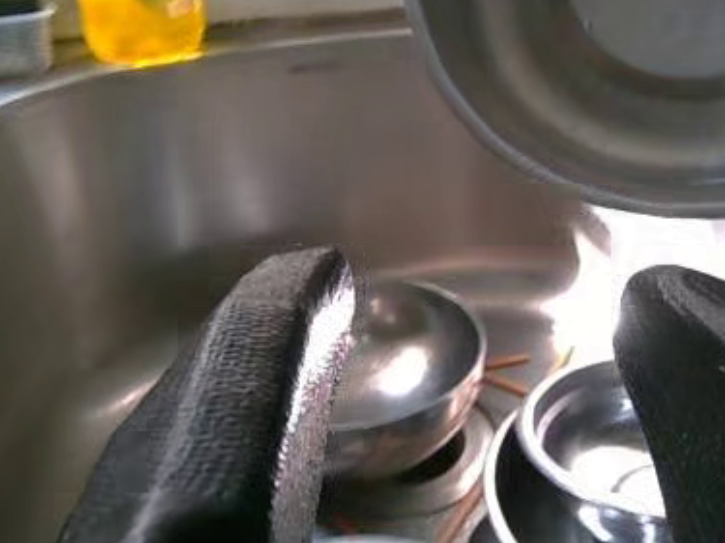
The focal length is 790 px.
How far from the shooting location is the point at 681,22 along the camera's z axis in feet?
0.768

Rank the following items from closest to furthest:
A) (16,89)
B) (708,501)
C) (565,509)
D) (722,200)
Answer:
1. (708,501)
2. (722,200)
3. (565,509)
4. (16,89)

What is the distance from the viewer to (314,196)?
51.1 cm

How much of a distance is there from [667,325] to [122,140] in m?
0.406

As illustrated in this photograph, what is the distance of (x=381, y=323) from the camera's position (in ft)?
1.554

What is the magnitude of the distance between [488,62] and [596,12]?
40 mm

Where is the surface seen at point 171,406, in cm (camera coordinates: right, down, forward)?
(-1.6, 1.1, 6.7)

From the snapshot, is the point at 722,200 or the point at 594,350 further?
the point at 594,350

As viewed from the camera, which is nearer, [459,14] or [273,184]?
[459,14]

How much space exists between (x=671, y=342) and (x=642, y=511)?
260 millimetres

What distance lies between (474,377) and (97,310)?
207 mm

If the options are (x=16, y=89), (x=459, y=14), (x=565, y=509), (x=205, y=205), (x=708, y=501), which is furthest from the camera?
(x=205, y=205)

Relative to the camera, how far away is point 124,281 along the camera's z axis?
0.457 metres

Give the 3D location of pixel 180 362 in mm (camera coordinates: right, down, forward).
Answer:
(-16, 8, 74)

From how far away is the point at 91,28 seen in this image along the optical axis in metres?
0.448

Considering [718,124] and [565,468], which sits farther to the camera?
[565,468]

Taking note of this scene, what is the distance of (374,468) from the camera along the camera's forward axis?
15.84 inches

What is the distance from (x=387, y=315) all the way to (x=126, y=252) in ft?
0.504

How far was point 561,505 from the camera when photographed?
34.9cm

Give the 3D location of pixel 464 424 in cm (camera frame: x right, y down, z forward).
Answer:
(6.0, 8.8, 45.9)

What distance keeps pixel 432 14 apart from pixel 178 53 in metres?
0.266

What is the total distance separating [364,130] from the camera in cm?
50.4

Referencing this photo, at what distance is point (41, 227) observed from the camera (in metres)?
0.408
